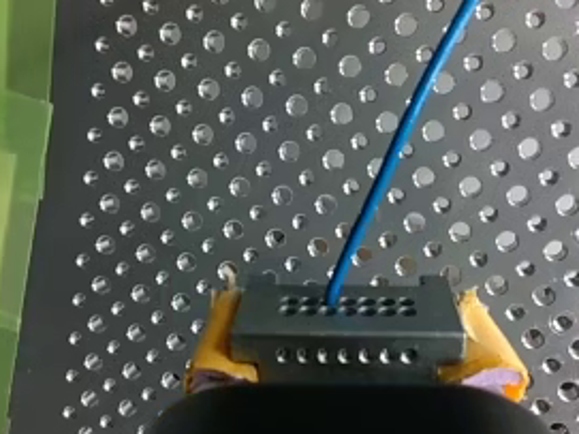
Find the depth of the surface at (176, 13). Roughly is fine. 28 cm, roughly.
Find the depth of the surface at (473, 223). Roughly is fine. 27 cm, roughly.
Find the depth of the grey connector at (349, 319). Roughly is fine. 11 cm, roughly.
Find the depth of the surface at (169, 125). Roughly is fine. 29 cm, roughly.
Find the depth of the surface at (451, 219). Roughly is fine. 27 cm, roughly.
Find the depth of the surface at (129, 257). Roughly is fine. 31 cm, roughly.
